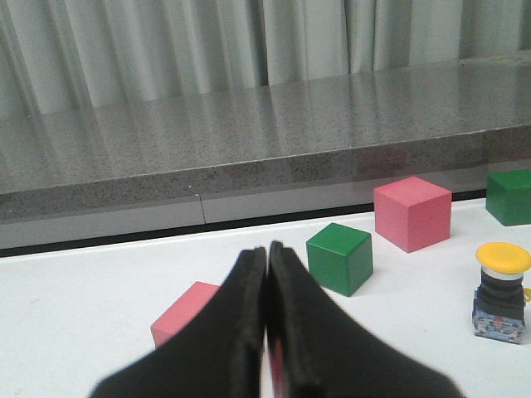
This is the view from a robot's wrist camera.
The green cube — how wide is it in reality?
(1) 6.6 cm (2) 2.3 cm (3) 3.9 cm

1

I'd like the distance from the camera to the green cube.
(1) 14.9 cm (2) 39.4 cm (3) 24.3 cm

2

